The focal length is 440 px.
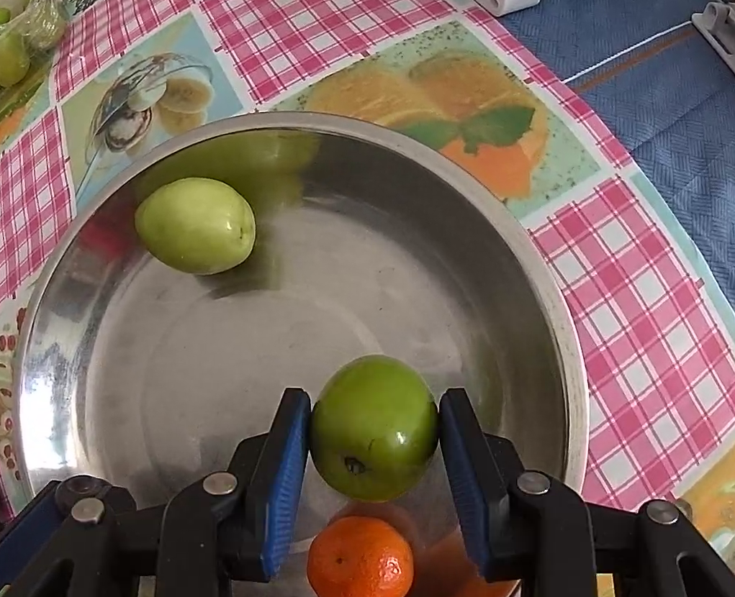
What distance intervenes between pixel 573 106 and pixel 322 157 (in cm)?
11.9

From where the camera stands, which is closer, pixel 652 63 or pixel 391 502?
pixel 391 502

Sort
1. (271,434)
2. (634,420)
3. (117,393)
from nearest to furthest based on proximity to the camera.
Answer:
(271,434), (634,420), (117,393)

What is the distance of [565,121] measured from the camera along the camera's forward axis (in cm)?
17.5

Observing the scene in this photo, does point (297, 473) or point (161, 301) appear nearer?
point (297, 473)

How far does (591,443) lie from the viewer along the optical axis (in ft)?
0.473

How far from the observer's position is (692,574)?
0.050 metres

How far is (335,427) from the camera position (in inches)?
4.27

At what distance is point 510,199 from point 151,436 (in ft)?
0.604

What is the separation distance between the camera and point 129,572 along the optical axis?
0.065m

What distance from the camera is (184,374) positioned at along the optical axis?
0.576 ft

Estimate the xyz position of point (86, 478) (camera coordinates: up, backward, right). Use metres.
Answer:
(-0.072, -0.139, -0.111)

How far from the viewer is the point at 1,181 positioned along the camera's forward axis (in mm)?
229

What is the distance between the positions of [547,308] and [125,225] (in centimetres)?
17.4

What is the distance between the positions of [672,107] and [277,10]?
228 millimetres

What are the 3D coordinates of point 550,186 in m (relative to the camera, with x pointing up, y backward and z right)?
(0.046, -0.170, 0.076)

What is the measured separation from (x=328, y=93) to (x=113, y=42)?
0.188 meters

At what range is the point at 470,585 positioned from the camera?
127mm

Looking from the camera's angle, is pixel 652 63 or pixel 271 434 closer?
pixel 271 434

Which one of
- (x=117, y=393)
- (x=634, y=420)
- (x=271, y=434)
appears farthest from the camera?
(x=117, y=393)

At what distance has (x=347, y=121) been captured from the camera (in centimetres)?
15.4

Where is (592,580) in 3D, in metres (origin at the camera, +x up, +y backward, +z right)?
(-0.043, -0.051, 0.034)

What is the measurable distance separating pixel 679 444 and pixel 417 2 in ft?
0.832
